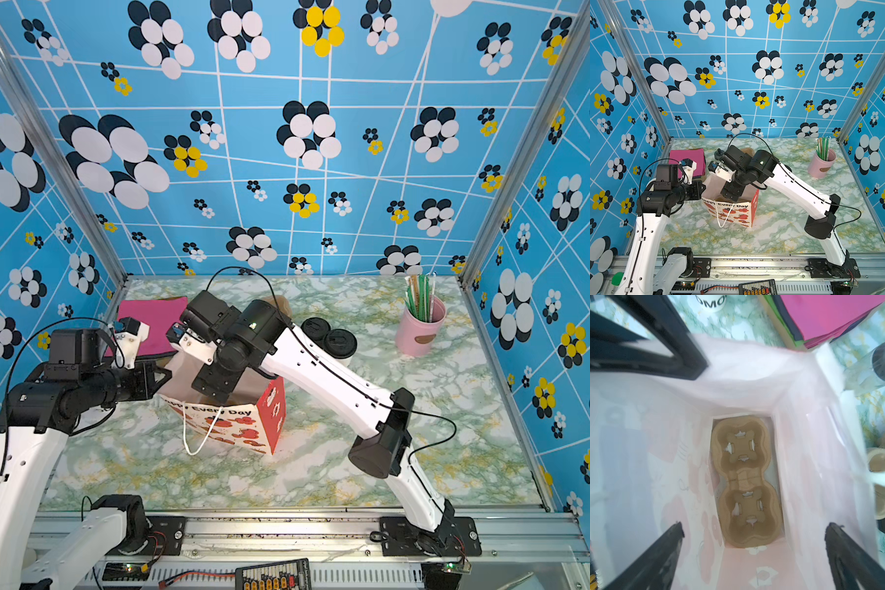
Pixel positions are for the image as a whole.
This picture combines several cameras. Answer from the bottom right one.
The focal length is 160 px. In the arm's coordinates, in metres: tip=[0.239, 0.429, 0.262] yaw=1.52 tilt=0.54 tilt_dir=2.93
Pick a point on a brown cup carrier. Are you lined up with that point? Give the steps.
Brown cup carrier: at (745, 481)
Going straight down, the gripper lands at: (740, 474)
Offset right in the picture ≈ 0.009 m
Offset up in the picture ≈ -0.011 m
Picture right, in the arm's axes = (cos(yaw), sin(yaw)) = (cos(1.52), sin(1.52)) = (0.051, 0.999)
Picture up, in the arm's axes = (-sin(yaw), cos(yaw)) = (-0.999, 0.051)
Move = offset right · picture right + offset up · picture up = 0.009 · (0.051, 0.999) + (-0.011) · (-0.999, 0.051) = (0.011, 0.008) m
Goal = tip + move = (0.239, 0.429) + (0.011, 0.008) = (0.250, 0.437) m
Distance to move = √(0.011² + 0.008²) = 0.014 m
Lined up (within 0.02 m)? 0.014 < 0.02, so yes
